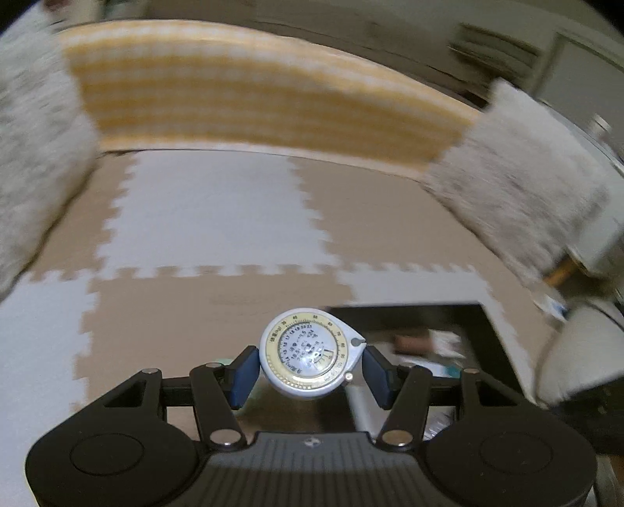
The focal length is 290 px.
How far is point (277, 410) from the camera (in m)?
0.228
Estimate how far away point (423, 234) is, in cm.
47.9
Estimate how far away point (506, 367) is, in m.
0.249
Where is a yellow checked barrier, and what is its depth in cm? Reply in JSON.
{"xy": [265, 105], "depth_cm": 41.7}
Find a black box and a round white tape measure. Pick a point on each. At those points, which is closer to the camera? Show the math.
Black box: at (484, 338), depth ~ 28.0 cm
Round white tape measure: at (308, 356), depth ~ 14.5 cm
Compare the depths: 14.5 < 28.0
Closer: round white tape measure
